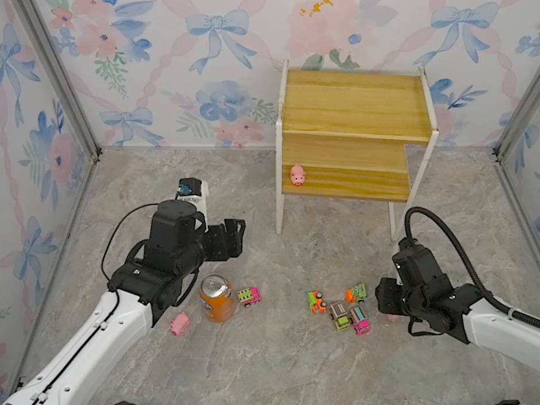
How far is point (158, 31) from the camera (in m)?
0.990
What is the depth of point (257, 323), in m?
0.917
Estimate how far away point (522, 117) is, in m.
1.147
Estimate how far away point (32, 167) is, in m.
0.972
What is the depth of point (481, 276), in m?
0.983
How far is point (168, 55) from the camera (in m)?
1.039
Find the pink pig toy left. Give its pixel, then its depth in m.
(181, 321), 0.891 m
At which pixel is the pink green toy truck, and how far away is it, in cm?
(248, 296), 91.7 cm
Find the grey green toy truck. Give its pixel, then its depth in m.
(341, 316), 0.888 m
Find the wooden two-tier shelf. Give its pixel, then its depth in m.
(368, 136), 0.797 m
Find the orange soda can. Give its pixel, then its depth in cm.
(216, 297), 83.5 cm
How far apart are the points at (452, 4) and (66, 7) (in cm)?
85.1
